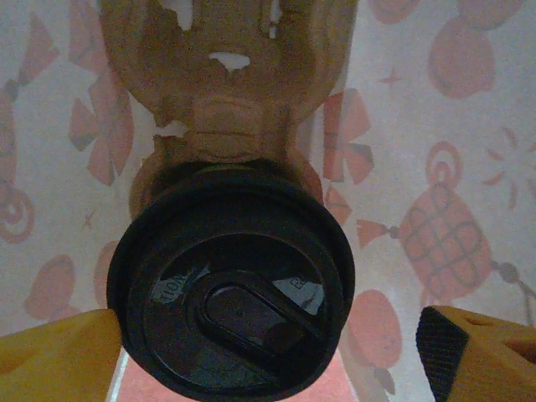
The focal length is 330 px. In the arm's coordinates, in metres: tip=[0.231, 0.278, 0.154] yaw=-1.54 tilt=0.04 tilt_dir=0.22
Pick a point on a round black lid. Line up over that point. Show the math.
Round black lid: at (231, 293)
Going straight down, the gripper lands at: (269, 314)
Error right in the image: about -0.011 m
Error up in the image: about 0.007 m
Image right, in the arm's axes = (cos(yaw), sin(yaw)) = (cos(-1.54), sin(-1.54)) = (0.031, -1.000)
Image up, in the arm's axes = (-sin(yaw), cos(yaw)) = (1.000, 0.031)
Move = error right * image right + error up * image up = -0.011 * (0.031, -1.000) + 0.007 * (1.000, 0.031) = (0.007, 0.011) m
Target = tip + move = (0.231, 0.278) + (0.007, 0.011) = (0.238, 0.289) m
Length of the move = sqrt(0.007^2 + 0.011^2) = 0.013 m
Already lined up (within 0.02 m)? 0.013 < 0.02, so yes
